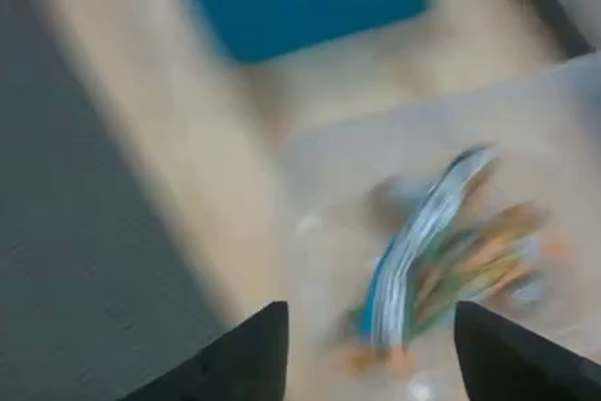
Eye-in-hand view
Estimate depth: the tub at column 598, row 201. Use inches.
11.2 inches.

gripper to the tub at column 598, row 201: go left or go right?
Right.

